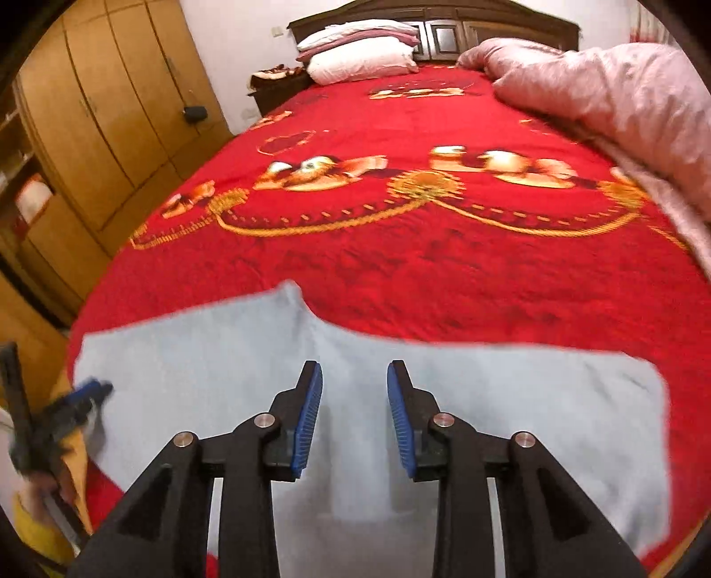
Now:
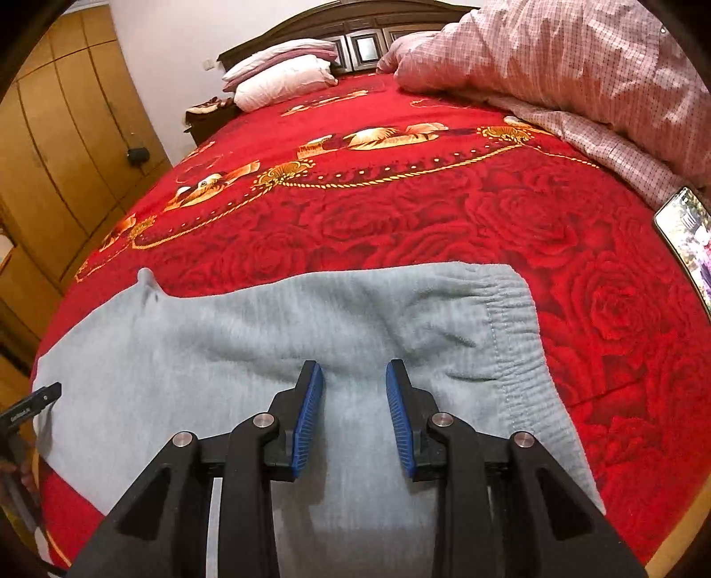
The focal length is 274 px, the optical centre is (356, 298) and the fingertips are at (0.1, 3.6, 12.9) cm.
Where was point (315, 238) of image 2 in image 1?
[504, 293]
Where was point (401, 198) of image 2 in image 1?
[565, 261]
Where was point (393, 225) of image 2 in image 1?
[568, 296]
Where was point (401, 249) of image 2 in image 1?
[578, 326]
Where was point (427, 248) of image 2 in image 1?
[594, 328]
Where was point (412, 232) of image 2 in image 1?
[581, 307]
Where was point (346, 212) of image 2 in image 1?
[523, 266]
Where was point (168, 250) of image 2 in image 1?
[295, 251]
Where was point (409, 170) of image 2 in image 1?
[562, 226]
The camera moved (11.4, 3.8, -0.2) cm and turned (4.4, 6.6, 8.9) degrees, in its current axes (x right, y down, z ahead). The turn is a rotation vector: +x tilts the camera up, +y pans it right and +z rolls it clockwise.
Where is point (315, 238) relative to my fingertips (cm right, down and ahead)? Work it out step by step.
Match in image 1: (504, 293)
Lens distortion: too large to triangulate
Depth ~ 19.0 cm
Right of the camera ~ -2.9 cm
Down from the camera ~ -4.3 cm
From the fingertips = (right, down, depth) - fingertips = (-2.9, -4.3, 19.0) - (0.1, 3.6, 12.9) = (-3.0, -7.9, 6.1) cm
If I closed now, would that point be between the fingertips? no
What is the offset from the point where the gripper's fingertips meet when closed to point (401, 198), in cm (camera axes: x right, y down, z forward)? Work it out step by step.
Match in image 1: (565, 261)
Lens distortion: too large to triangulate
Depth ~ 20.2 cm
Right of the camera ~ 3.5 cm
Down from the camera ~ -7.8 cm
From the fingertips = (right, down, depth) - fingertips = (3.5, -7.8, 20.2) - (0.1, 3.6, 12.9) = (3.4, -11.4, 7.3) cm
If I closed now, would that point be between the fingertips? no
